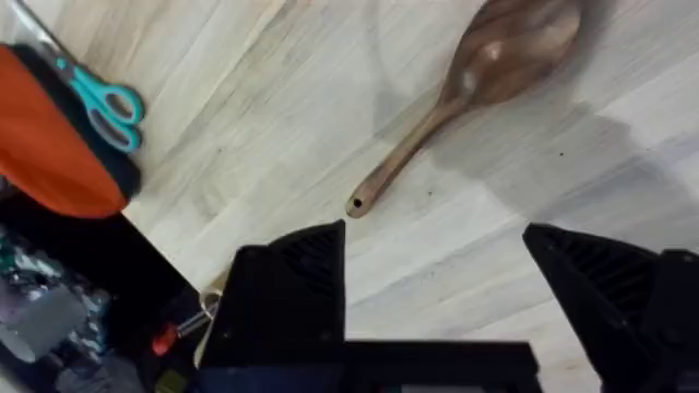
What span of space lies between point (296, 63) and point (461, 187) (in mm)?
190

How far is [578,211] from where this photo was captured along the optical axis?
33.6 centimetres

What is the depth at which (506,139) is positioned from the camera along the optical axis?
0.332 metres

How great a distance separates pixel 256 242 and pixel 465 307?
255 millimetres

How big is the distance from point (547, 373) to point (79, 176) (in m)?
0.585

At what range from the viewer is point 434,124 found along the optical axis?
0.332 meters

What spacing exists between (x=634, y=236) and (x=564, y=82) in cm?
14.3

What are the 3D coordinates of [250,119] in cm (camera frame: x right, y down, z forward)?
(-10.0, -8.5, 41.5)

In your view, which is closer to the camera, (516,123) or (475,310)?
(516,123)

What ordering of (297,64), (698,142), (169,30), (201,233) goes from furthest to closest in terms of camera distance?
(201,233)
(169,30)
(297,64)
(698,142)

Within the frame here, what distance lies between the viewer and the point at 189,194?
0.497 m

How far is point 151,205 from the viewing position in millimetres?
534

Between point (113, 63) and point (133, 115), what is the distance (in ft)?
0.197

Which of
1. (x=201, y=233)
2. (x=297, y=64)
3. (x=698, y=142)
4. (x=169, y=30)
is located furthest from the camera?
(x=201, y=233)

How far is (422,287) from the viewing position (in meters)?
0.431

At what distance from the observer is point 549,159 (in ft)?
1.071

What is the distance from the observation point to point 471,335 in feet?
1.434

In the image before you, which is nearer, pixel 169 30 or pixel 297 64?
pixel 297 64

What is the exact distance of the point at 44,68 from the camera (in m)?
0.479

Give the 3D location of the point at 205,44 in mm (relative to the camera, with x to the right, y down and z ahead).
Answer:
(-139, -155, 395)

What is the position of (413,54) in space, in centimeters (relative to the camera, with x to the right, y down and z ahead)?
(5.5, -12.1, 32.9)

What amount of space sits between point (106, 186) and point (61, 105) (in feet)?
0.350

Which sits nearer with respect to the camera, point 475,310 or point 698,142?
point 698,142
